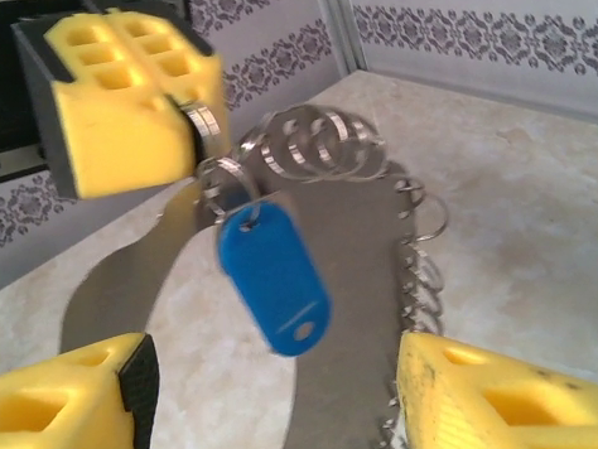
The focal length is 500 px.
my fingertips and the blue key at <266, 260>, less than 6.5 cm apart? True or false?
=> True.
